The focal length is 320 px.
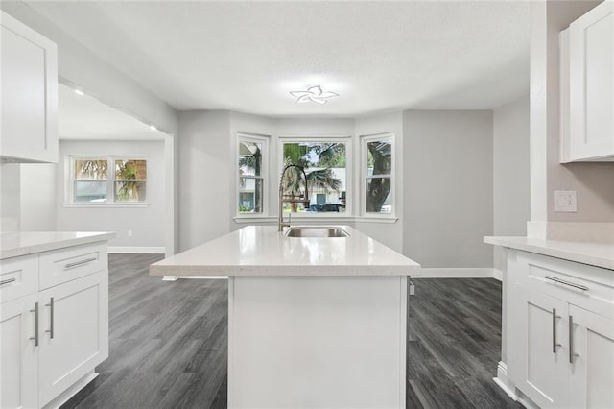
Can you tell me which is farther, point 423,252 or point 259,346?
point 423,252

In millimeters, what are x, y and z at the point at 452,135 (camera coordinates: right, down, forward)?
(2135, -1007, 4695)

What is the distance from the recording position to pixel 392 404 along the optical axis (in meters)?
1.20

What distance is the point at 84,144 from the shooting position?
6.85 meters

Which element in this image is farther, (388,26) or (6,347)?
(388,26)

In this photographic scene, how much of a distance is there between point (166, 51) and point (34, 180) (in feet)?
18.8

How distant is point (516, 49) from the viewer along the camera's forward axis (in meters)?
2.79

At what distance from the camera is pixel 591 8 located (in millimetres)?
1865

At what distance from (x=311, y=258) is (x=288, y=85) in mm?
2932

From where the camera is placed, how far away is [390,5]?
2176 millimetres

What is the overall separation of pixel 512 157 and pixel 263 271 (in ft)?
14.3

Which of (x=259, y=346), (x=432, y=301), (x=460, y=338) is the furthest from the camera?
(x=432, y=301)

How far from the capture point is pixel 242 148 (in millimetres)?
5039

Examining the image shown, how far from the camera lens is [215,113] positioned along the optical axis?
4.77m

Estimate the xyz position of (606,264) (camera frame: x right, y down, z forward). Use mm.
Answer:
(1098, 220, 1171)

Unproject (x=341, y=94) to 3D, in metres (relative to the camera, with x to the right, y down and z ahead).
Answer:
(0.43, -1.38, 4.01)

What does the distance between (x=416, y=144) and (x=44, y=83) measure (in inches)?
167

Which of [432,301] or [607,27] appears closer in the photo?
[607,27]

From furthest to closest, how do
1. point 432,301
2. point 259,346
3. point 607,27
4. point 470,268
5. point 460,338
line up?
point 470,268 > point 432,301 > point 460,338 > point 607,27 > point 259,346

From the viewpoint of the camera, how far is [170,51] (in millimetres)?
2855

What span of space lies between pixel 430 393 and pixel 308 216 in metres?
3.55

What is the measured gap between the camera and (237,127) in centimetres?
485

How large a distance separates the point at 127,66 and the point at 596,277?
12.7 ft
